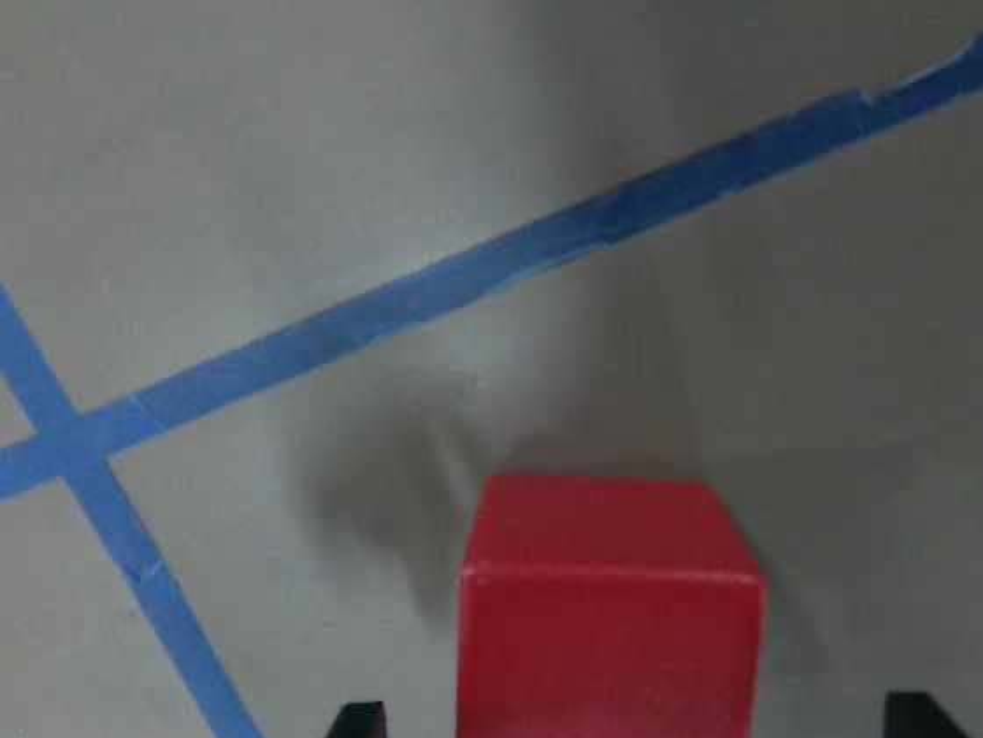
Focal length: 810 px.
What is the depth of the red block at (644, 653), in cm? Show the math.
Physical span ≈ 4.8 cm
Opposite edges: (460, 649), (757, 657)
Apparent span = √((757 - 460)² + (657 - 649)²) = 297 px
Distance from the camera = focal length · physical span / apparent span = 810 · 4.8 / 297 = 13.1 cm
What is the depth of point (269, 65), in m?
0.154
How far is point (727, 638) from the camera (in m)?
0.130
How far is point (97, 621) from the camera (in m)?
0.181
